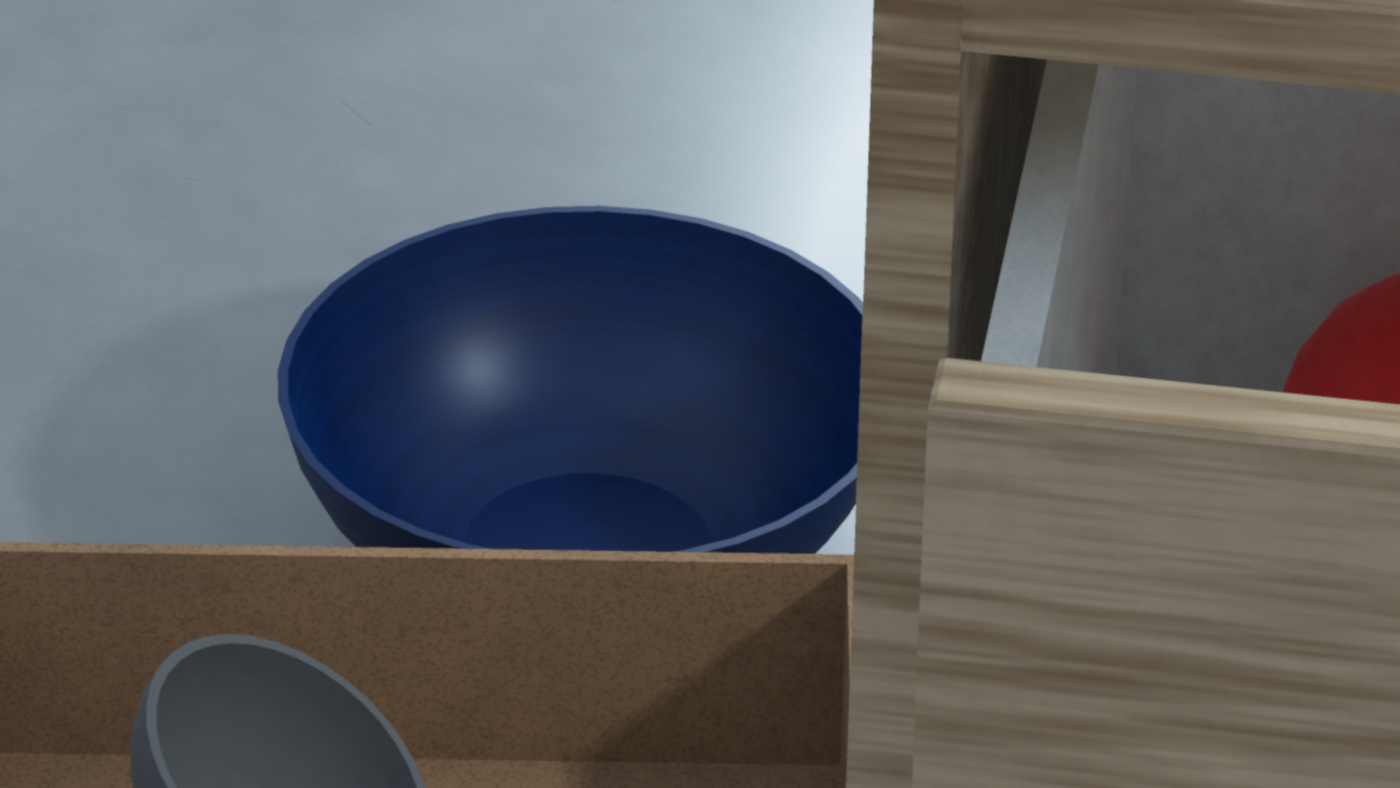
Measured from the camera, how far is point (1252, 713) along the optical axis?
883 mm

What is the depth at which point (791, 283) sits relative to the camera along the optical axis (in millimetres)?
1926

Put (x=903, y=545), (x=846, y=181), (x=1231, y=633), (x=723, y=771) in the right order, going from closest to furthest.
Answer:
(x=1231, y=633), (x=903, y=545), (x=723, y=771), (x=846, y=181)

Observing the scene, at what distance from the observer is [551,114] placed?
6.913 feet

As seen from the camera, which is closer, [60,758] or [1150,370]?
[1150,370]

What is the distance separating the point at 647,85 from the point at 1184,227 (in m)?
1.034

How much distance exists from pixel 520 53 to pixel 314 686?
1.512 feet

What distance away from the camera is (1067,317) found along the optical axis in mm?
972

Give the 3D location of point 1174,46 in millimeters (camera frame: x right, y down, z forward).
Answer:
(69, -50, 924)

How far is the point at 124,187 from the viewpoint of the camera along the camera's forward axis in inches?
81.42

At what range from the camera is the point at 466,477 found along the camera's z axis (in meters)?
1.930

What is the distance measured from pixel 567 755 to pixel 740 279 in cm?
18.6

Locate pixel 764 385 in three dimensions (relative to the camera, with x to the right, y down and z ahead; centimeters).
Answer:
(2.0, -0.3, 193.3)

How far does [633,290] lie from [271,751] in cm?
27.6

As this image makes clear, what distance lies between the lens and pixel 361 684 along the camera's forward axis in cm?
180.9

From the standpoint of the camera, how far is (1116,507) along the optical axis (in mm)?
866

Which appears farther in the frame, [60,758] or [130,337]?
[130,337]

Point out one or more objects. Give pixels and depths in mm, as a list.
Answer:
- bowl (580,388): 1950 mm
